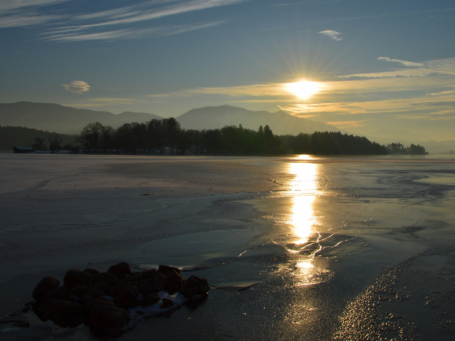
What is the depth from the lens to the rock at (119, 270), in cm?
497.7
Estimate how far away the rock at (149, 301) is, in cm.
435.2
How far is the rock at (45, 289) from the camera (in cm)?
446.9
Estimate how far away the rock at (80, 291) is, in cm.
439.8
